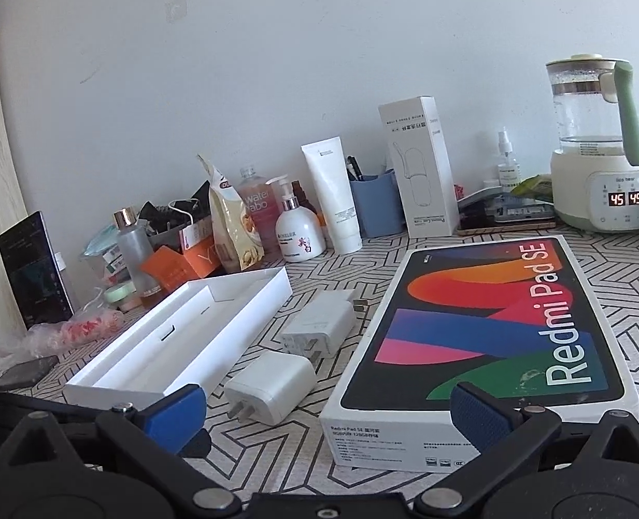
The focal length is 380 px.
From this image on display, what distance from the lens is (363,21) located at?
0.596 m

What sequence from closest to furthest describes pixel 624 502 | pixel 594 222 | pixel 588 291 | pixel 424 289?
pixel 624 502
pixel 588 291
pixel 424 289
pixel 594 222

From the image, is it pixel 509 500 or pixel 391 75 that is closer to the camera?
pixel 509 500

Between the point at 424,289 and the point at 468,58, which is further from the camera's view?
the point at 468,58

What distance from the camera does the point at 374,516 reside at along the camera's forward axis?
50 mm

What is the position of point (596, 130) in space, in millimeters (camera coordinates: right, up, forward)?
(348, 176, 379)

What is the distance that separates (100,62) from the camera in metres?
0.774

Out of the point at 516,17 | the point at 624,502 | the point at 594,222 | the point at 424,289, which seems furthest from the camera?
the point at 516,17

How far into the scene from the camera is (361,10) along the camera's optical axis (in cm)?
58.9

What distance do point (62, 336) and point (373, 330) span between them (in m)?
0.552

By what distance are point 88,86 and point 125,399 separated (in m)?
0.888

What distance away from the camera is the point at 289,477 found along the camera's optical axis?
212 mm

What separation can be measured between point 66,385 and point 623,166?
688mm

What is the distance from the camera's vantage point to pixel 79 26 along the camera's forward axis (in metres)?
0.755

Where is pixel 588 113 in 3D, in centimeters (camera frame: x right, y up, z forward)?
(33.7, 19.7, 37.9)

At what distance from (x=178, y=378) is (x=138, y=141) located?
0.711 metres

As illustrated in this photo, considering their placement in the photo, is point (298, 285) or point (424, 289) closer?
point (424, 289)

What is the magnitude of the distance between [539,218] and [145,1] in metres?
0.925

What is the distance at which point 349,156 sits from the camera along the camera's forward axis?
25.59 inches

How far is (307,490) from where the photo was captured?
19.8cm

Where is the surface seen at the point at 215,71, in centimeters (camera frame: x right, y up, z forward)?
(-21.2, 39.0, 70.8)

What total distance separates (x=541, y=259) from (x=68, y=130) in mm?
1116

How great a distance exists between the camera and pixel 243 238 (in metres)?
0.606
